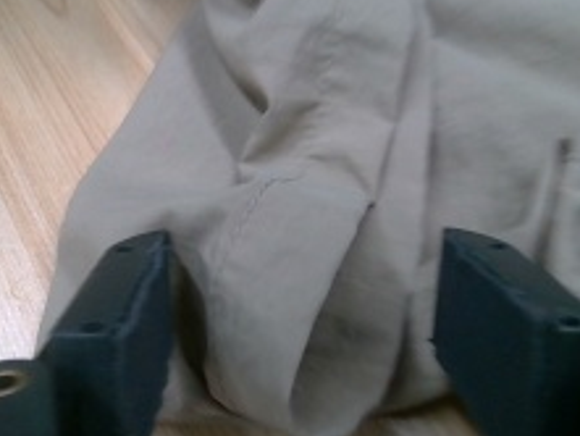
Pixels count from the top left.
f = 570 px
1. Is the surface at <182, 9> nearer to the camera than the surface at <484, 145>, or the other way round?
the surface at <484, 145>
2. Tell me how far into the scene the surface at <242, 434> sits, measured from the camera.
approx. 12.2 centimetres
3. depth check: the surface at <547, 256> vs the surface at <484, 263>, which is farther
the surface at <547, 256>
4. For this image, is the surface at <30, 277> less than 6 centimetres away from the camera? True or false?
false
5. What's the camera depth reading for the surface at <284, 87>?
approx. 13.1 centimetres
